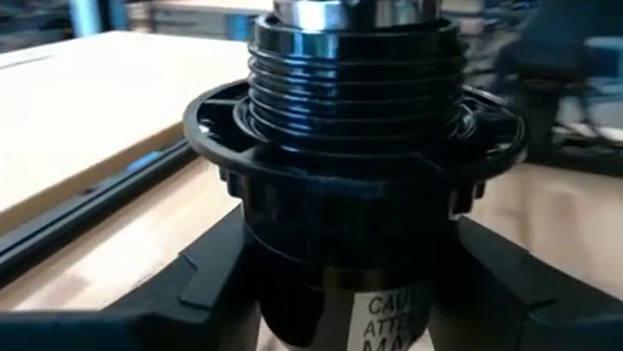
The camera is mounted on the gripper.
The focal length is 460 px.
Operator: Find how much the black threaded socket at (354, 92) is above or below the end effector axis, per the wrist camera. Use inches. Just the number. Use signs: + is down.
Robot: -1.5
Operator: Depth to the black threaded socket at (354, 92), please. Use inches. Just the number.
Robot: 2.7
